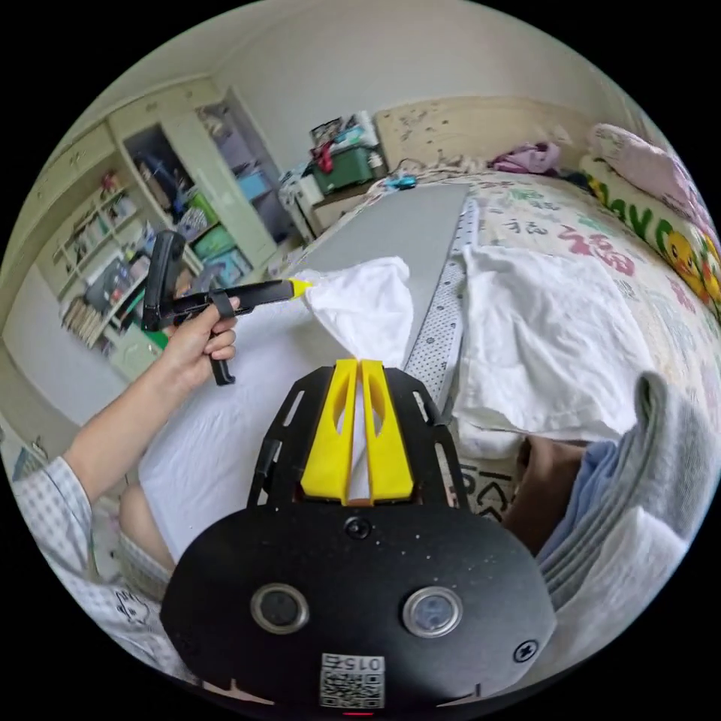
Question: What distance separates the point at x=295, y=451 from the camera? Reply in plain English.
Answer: From the viewpoint of this photo, the point at x=295, y=451 is 2.7 inches away.

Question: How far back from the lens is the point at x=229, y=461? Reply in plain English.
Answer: The picture puts the point at x=229, y=461 at a depth of 10.3 inches.

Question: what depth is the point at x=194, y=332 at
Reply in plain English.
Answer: From where the picture was taken, the point at x=194, y=332 is about 7.3 inches away.

